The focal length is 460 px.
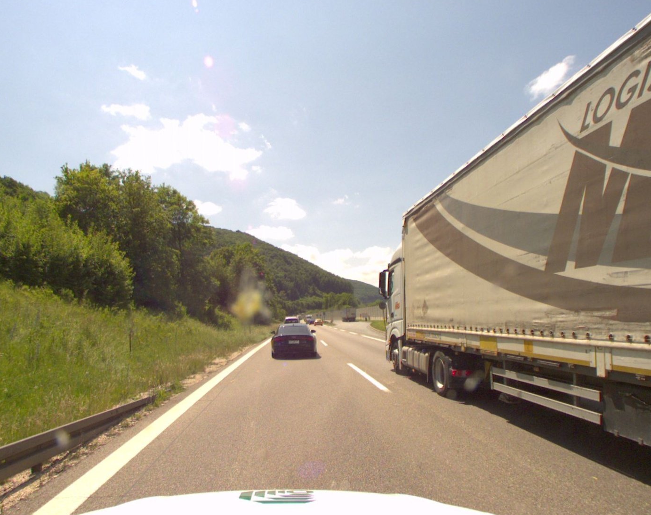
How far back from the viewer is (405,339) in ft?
39.3

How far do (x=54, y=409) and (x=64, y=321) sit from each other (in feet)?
26.9

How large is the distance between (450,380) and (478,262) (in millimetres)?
2627

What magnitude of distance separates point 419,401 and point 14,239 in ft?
77.1

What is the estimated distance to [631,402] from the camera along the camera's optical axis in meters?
4.45

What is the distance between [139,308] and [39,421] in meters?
28.8

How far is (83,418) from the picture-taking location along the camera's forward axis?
17.8 feet

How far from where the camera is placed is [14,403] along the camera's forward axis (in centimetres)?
744

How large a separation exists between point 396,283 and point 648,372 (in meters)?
8.73

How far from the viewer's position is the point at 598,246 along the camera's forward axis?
16.1 feet

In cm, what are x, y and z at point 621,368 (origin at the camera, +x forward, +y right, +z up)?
(448, 269, -103)

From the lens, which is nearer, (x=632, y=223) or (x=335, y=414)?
(x=632, y=223)

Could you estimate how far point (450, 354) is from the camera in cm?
866

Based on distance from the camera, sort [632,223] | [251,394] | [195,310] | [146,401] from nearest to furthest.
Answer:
[632,223], [146,401], [251,394], [195,310]

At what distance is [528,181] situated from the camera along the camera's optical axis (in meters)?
6.19

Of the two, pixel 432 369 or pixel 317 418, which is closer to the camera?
pixel 317 418

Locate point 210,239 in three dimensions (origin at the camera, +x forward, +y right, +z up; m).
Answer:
(50.99, -13.23, 1.97)

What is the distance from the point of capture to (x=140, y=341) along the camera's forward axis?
1971 cm

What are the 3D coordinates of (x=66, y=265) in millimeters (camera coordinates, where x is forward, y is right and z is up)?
(24774, -14945, -453)

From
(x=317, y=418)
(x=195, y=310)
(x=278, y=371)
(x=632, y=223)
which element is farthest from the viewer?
(x=195, y=310)

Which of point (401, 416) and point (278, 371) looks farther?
point (278, 371)

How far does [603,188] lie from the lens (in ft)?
15.9

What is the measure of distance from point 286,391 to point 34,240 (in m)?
21.1
